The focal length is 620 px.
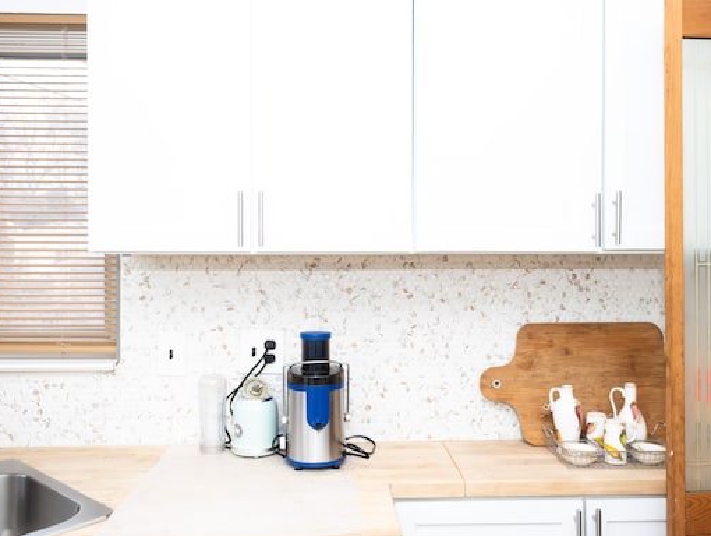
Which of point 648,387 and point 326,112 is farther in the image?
point 648,387

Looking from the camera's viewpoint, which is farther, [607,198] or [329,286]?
[329,286]

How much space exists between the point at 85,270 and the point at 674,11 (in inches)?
75.0

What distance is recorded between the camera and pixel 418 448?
1.96m

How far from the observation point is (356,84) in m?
1.67

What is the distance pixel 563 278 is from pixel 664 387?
18.8 inches

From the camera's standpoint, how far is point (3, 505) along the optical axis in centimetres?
174

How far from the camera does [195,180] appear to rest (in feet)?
5.47

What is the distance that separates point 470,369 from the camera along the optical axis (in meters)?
2.04

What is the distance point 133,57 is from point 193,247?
53cm

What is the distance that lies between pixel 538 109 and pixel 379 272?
706mm

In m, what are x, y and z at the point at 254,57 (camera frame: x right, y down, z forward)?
(-0.27, -0.56, 1.66)

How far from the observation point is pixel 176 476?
68.0 inches

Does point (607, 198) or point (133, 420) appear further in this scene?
point (133, 420)

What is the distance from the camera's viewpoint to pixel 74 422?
2025 millimetres

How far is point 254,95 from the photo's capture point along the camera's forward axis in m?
1.66

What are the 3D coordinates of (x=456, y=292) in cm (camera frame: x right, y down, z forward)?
(33, 8, 204)

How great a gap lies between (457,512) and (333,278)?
786mm

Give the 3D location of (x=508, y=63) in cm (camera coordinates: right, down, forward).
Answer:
(42, -56, 167)

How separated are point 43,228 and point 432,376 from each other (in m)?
1.35

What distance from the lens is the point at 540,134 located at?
169cm
